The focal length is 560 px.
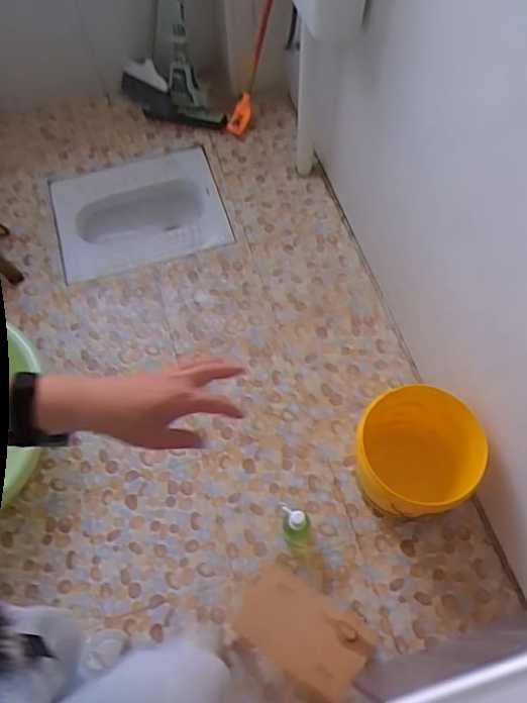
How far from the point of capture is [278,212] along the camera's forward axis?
1685mm

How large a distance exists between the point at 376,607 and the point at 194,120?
4.788ft

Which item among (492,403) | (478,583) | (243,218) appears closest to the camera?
(478,583)

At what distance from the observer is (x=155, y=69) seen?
1.658 m

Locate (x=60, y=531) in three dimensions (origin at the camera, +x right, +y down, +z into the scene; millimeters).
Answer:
(-476, 422, 1315)

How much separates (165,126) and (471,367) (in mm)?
1183

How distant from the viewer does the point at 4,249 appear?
1607mm

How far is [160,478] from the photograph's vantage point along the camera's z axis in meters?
1.380

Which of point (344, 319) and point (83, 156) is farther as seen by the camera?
point (83, 156)

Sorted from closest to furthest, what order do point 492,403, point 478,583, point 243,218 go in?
1. point 478,583
2. point 492,403
3. point 243,218

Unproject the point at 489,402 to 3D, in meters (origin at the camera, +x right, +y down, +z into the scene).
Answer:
(0.615, 0.139, 1.530)

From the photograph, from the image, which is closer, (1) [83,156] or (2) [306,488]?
(2) [306,488]

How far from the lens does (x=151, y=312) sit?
1578mm

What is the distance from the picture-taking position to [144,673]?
729 mm

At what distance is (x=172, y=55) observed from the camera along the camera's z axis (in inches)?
63.35

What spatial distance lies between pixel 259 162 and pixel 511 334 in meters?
0.897

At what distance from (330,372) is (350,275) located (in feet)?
0.974

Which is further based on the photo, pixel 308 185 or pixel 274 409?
pixel 308 185

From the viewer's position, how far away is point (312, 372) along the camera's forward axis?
1498mm

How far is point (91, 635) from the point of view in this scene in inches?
47.40

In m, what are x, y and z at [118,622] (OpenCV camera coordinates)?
(-0.318, 0.595, 1.233)

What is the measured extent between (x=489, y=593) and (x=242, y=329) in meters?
0.880

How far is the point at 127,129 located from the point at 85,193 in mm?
253
